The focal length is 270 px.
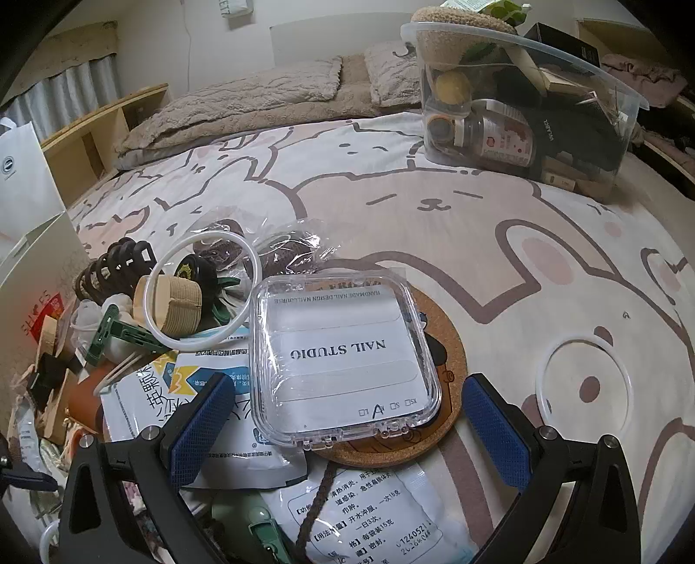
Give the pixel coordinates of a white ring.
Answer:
(204, 290)

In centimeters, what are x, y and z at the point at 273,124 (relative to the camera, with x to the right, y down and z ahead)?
(-20.6, -46.7, 58.9)

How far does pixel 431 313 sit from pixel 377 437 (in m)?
0.068

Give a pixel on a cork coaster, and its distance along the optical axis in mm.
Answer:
(443, 329), 123 mm

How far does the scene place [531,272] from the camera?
0.171m

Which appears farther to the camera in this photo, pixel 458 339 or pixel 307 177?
pixel 307 177

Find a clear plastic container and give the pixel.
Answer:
[524,109]

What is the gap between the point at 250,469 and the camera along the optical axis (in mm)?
82

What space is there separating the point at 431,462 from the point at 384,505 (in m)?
0.031

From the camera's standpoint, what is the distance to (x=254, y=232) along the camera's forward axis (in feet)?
0.733

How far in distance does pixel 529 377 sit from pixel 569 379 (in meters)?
0.029

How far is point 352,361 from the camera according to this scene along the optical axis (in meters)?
0.104

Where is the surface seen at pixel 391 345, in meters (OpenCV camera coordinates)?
(0.017, 0.020, 0.107)

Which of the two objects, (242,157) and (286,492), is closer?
(286,492)

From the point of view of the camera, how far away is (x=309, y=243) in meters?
0.180

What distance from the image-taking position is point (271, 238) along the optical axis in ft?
0.592

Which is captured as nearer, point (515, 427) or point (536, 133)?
point (515, 427)

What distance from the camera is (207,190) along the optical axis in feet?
1.145

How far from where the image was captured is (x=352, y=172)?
1.040 ft

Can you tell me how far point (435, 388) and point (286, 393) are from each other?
0.058m

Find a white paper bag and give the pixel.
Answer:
(21, 174)
